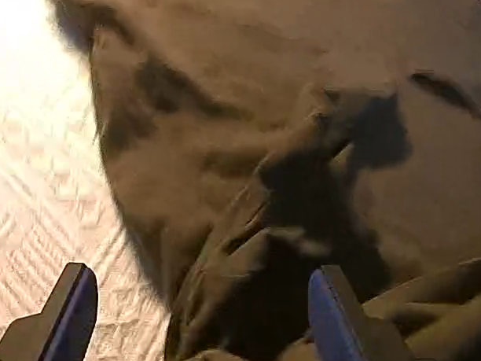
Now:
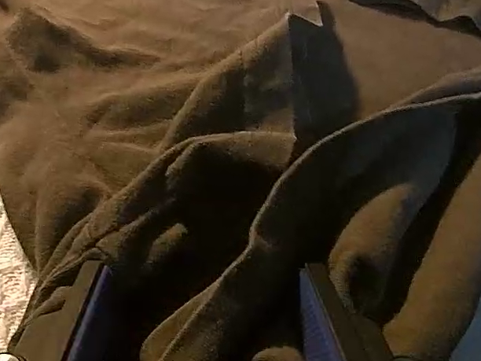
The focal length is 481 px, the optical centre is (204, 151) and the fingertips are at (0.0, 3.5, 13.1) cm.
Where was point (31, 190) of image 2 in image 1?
[155, 227]
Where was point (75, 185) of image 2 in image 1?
[190, 227]
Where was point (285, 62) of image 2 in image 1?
[352, 137]
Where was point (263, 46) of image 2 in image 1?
[336, 118]
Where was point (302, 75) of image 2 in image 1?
[364, 151]
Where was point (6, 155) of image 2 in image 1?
[129, 189]
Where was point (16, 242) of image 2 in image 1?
[133, 267]
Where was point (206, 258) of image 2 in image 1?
[290, 311]
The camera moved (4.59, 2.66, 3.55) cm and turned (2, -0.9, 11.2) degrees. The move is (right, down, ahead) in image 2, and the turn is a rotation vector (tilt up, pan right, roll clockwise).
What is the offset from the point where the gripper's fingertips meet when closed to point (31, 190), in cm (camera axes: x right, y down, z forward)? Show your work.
In image 1: (155, 227)
Lens distortion: small
Corrected for the turn = (155, 227) rotated by (-2, 0.9, -11.2) degrees = (180, 252)
Disparity in x = 180 - 31 = 149 px
Pixels from centre = 180 - 204 = -24 px
Depth = (focal length × move right - pixels from centre × move ahead) / disparity = (481 × 4.59 - (-24) × 3.55) / 149 = (2207.79 - (-85.2)) / 149 = 2292.99 / 149 = 15.4 cm
Right of the camera ≈ -5.8 cm
Down from the camera ≈ 1.3 cm
Offset = (right, down, depth) - fingertips = (-5.8, 1.3, 15.4) - (0.0, 3.5, 13.1) = (-5.8, -2.2, 2.3) cm
Is that point where the fingertips would close? no
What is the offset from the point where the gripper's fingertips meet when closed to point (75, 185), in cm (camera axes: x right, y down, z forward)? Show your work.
In image 1: (190, 227)
Lens distortion: small
Corrected for the turn = (190, 227) rotated by (-2, 0.9, -11.2) degrees = (214, 245)
Disparity in x = 214 - 75 = 139 px
Pixels from centre = 214 - 204 = 10 px
Depth = (focal length × move right - pixels from centre × move ahead) / disparity = (481 × 4.59 - 10 × 3.55) / 139 = (2207.79 - 35.5) / 139 = 2172.29 / 139 = 15.6 cm
Right of the camera = (x - centre x) × depth / focal length = (75 - 204) × 15.6 / 481 = -4.2 cm
Down from the camera = (y - centre y) × depth / focal length = (185 - 151) × 15.6 / 481 = 1.1 cm
Offset = (right, down, depth) - fingertips = (-4.2, 1.1, 15.6) - (0.0, 3.5, 13.1) = (-4.2, -2.4, 2.5) cm
Is that point where the fingertips would close? no
